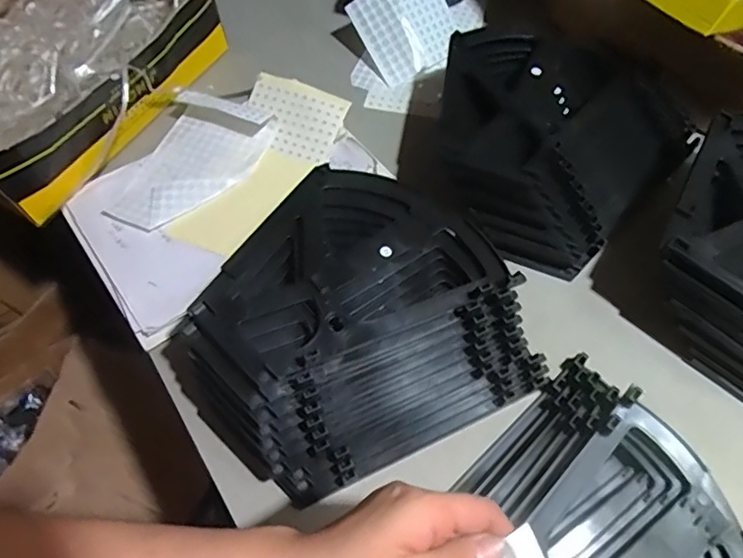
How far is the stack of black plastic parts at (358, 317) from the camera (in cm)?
50.9
